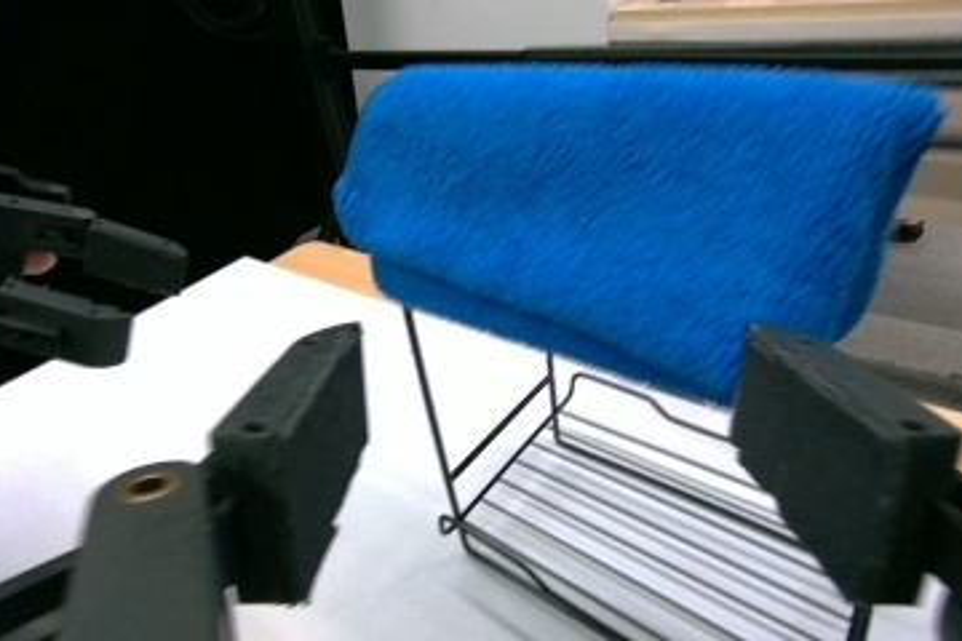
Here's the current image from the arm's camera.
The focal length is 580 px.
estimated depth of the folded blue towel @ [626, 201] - 14cm
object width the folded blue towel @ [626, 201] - 8cm
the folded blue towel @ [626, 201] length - 16cm
